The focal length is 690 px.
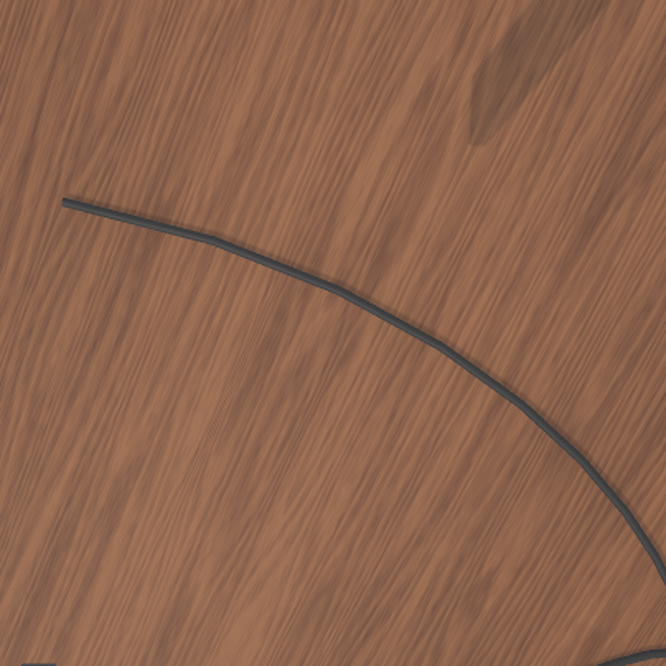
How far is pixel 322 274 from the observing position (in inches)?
10.21

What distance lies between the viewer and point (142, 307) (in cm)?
26.4

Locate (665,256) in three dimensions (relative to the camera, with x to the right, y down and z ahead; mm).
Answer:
(120, -27, 252)

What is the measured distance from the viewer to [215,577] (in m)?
0.279

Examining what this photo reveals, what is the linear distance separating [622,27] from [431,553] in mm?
204

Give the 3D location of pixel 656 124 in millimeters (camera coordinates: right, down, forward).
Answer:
(113, -73, 246)

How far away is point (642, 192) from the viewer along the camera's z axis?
0.819 feet

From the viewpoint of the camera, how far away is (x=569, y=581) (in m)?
0.272

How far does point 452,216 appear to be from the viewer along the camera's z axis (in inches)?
10.00

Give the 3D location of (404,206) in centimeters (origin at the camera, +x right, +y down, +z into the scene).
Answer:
(2.6, -4.6, 25.4)

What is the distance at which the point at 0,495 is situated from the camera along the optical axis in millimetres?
279

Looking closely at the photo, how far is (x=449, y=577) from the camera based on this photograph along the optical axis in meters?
0.274

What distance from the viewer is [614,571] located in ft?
0.886
